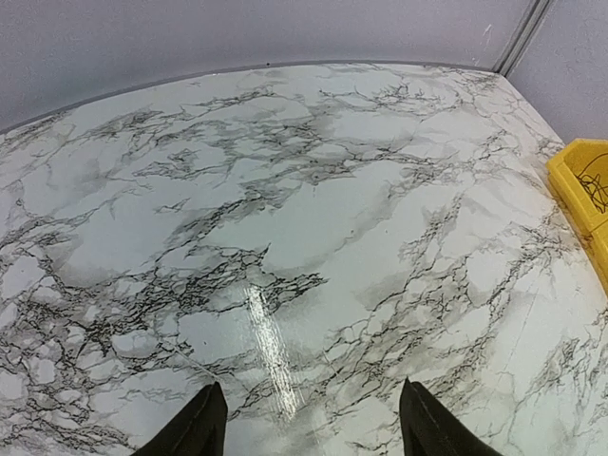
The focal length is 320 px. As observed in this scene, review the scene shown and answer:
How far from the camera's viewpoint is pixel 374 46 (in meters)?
0.47

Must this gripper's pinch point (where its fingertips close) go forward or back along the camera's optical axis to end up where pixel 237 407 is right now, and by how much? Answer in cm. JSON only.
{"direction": "forward", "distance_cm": 11.2}

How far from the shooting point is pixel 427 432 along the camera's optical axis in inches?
2.66

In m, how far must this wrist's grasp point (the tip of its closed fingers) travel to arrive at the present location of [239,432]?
0.14

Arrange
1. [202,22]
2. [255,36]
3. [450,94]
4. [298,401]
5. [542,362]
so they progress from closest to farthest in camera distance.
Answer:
[298,401] → [542,362] → [202,22] → [255,36] → [450,94]

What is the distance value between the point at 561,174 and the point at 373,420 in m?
0.41

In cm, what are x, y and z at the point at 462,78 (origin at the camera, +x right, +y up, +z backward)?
(28.1, 28.9, -50.0)

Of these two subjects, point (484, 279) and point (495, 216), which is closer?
point (484, 279)

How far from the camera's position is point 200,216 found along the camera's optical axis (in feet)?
0.92

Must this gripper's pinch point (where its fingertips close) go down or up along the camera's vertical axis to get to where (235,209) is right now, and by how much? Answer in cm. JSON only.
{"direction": "up", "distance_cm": 7.6}

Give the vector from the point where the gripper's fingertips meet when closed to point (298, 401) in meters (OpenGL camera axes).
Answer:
(-0.009, -0.069, -0.121)

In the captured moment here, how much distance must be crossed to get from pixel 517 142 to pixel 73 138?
0.63 meters

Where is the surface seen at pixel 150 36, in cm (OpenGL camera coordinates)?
(-20.9, 25.9, -33.0)

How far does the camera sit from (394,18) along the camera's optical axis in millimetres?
429

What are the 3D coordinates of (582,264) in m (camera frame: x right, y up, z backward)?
(0.366, -0.040, -0.322)

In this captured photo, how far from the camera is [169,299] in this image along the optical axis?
23.7cm

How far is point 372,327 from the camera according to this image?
0.822 ft

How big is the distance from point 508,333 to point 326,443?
0.20 meters

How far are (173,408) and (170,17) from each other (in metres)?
0.43

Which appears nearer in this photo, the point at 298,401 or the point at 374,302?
the point at 298,401

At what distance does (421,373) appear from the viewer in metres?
0.23

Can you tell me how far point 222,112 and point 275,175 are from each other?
0.384ft

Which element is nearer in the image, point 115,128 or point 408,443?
point 408,443

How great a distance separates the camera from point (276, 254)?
0.27m

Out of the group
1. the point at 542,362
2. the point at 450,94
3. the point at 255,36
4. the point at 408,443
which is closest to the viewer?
the point at 408,443

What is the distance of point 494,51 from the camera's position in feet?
1.79

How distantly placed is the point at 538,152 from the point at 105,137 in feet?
2.06
